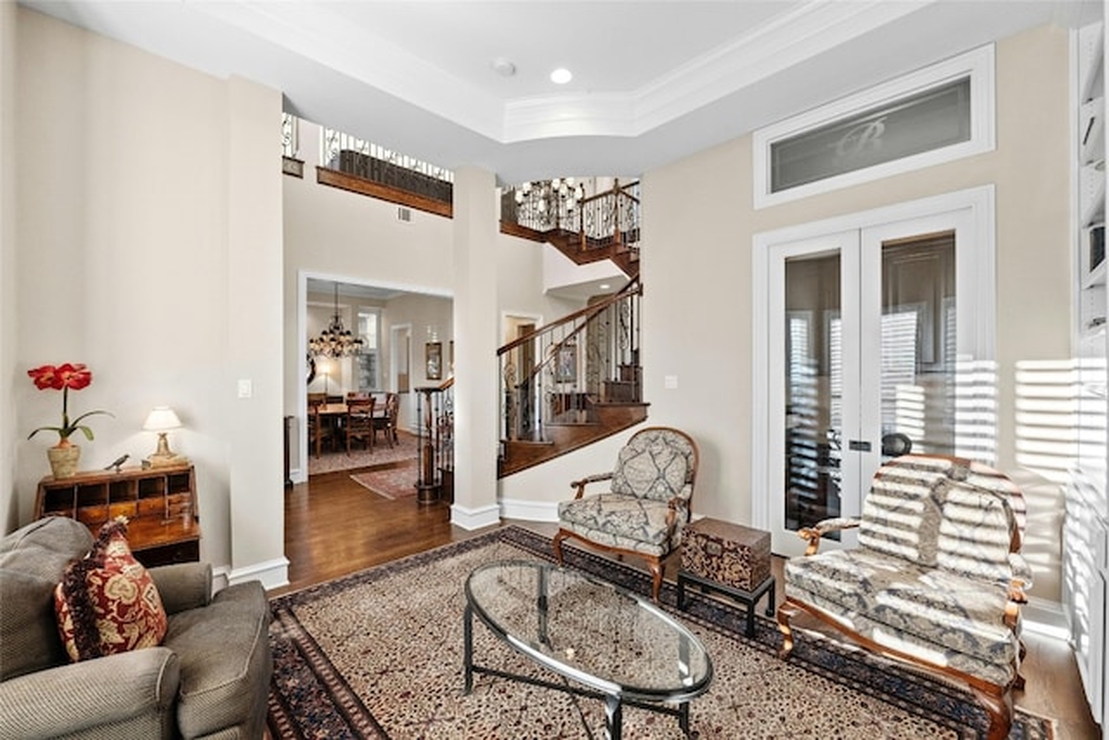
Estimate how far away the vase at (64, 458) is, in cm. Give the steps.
Opposite edges: (63, 443), (63, 479)
Physical size ≈ 18.8 cm
Size in the image = 479 - 443 = 36 px
Focal length ≈ 490 px
Depth = focal length × physical size / size in the image = 490 × 18.8 / 36 = 255.9 cm
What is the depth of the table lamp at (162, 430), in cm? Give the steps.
Opposite edges: (164, 406), (164, 467)
Physical size ≈ 35.1 cm
Size in the image = 467 - 406 = 61 px
Depth = focal length × physical size / size in the image = 490 × 35.1 / 61 = 282.0 cm
